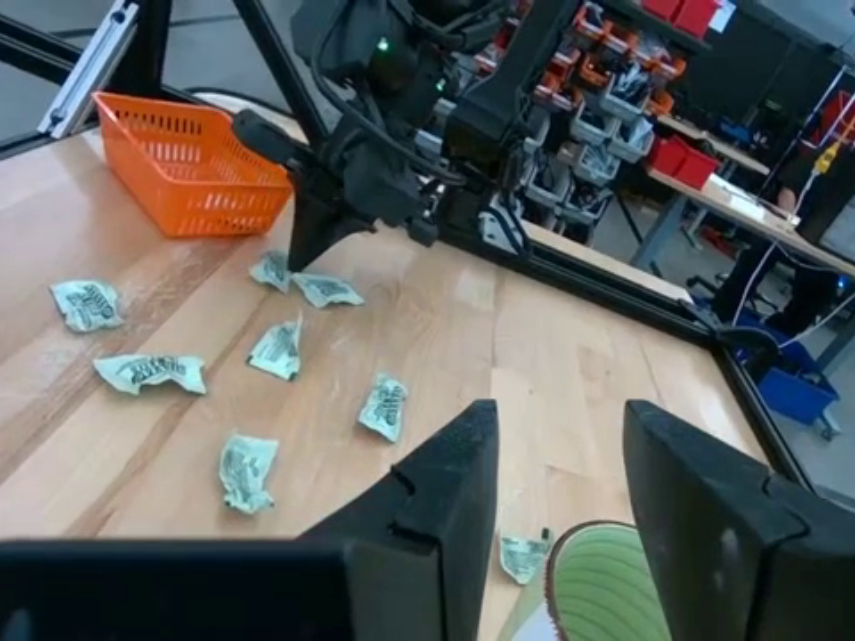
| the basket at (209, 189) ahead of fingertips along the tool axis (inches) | 14 |
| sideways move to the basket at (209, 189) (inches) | left 9 |
